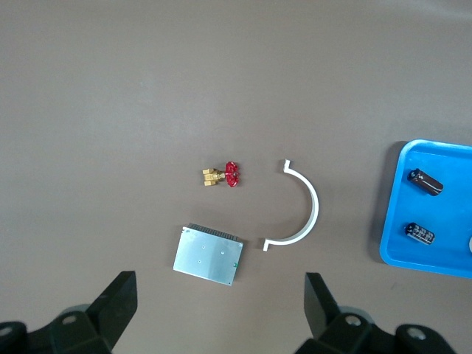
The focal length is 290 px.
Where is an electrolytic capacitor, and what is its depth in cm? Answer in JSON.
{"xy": [417, 176], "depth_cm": 57.0}
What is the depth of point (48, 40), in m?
0.604
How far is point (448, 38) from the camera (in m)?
0.562
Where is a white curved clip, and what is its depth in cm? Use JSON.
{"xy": [293, 239], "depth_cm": 59.8}
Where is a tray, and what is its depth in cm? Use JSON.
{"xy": [445, 214], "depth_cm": 59.8}
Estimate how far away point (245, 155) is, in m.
0.609
